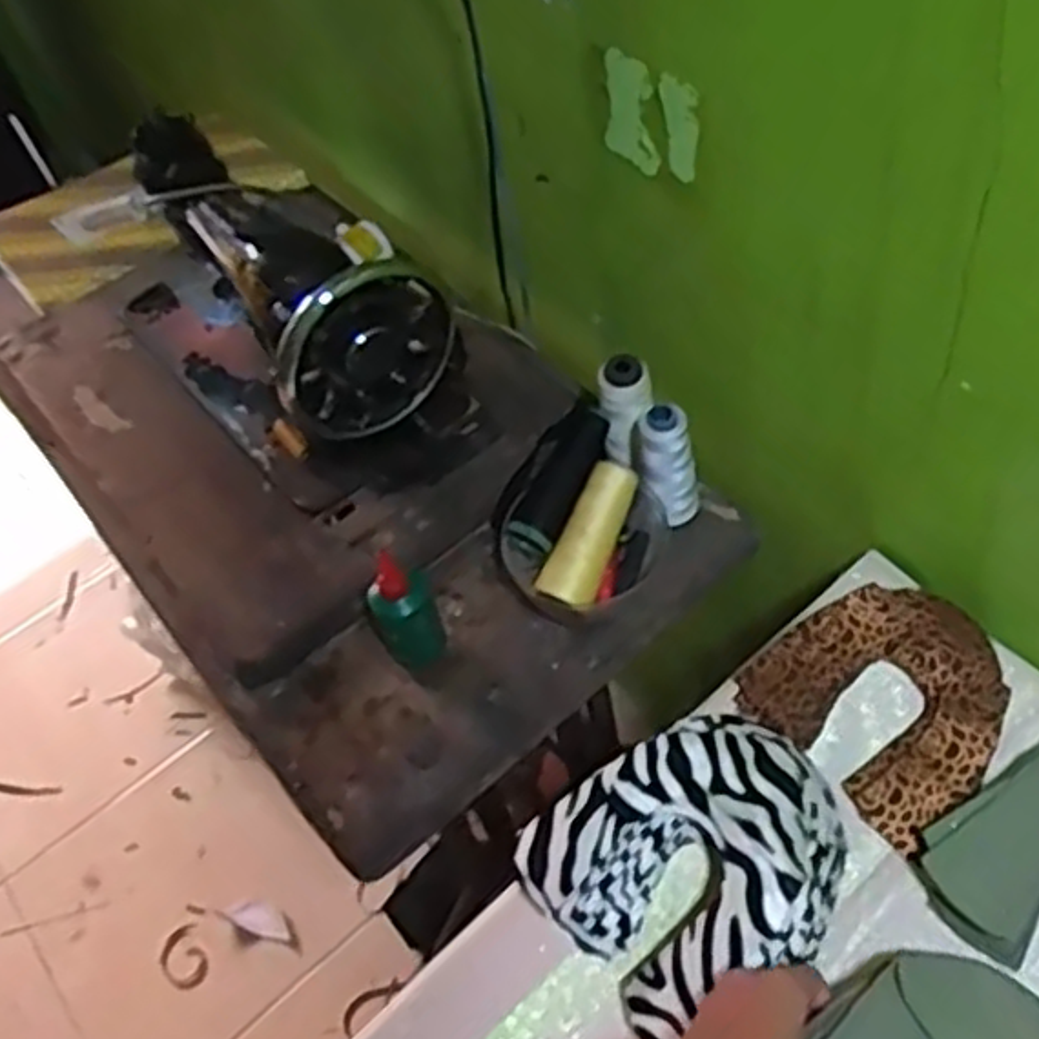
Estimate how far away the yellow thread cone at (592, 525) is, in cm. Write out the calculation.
Edge pixels: (620, 464), (560, 602)
True span ≈ 11.2 cm
Span in pixels = √((620 - 560)² + (602 - 464)²) = 150 px
Focal length ≈ 1040 px
Depth = focal length × true span / span in pixels = 1040 × 11.2 / 150 = 77.7 cm
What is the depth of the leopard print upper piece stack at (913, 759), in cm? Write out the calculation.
Edge pixels: (794, 623), (979, 789)
True span ≈ 17.0 cm
Span in pixels = √((979 - 794)² + (789 - 623)²) = 249 px
Depth = focal length × true span / span in pixels = 1040 × 17.0 / 249 = 71.0 cm
